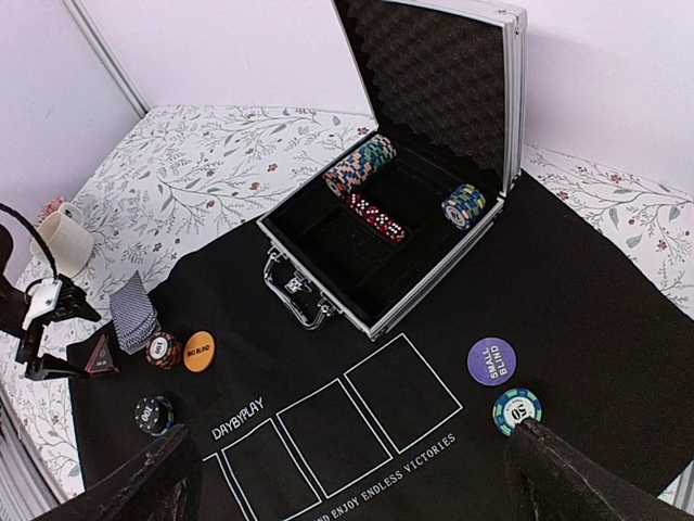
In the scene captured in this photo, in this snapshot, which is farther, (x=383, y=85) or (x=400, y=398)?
(x=383, y=85)

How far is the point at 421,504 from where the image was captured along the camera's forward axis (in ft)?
0.868

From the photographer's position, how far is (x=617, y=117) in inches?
13.34

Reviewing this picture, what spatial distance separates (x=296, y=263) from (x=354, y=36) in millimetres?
254

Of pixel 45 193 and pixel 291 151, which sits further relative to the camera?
pixel 45 193

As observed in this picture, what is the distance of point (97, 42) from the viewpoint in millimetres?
619

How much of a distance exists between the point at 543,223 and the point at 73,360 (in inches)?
25.56

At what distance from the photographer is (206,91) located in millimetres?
665

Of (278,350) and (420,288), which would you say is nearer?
(420,288)

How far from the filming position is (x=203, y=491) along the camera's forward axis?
305 mm

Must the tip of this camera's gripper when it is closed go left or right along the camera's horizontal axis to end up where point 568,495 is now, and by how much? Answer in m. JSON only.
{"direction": "right", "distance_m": 0.048}

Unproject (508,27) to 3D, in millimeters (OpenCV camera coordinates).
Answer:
(109, -158, 204)

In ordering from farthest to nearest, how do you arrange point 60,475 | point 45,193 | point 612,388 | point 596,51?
point 45,193
point 60,475
point 596,51
point 612,388

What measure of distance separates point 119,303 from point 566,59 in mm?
629

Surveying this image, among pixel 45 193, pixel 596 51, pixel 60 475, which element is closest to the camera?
pixel 596 51

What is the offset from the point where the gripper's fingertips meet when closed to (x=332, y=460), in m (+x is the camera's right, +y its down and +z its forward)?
(-0.017, 0.131, 0.208)

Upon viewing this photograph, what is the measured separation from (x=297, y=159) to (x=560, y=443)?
512 mm

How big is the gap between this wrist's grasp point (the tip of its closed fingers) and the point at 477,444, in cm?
24.4

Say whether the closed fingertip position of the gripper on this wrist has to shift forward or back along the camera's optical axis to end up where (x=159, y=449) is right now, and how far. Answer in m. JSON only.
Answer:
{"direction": "back", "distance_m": 0.017}

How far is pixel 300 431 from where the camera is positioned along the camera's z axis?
32.2cm

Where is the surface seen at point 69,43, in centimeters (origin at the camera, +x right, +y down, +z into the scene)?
(-63.6, -48.8, 57.4)

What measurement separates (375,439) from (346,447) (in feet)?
0.092

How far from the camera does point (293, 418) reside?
0.330 metres

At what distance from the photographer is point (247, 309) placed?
0.403 m

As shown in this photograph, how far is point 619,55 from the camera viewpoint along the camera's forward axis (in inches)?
11.01

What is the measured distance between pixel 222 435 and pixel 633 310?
44.2 cm

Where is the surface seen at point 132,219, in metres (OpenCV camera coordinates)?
(-0.371, -0.066, 0.559)
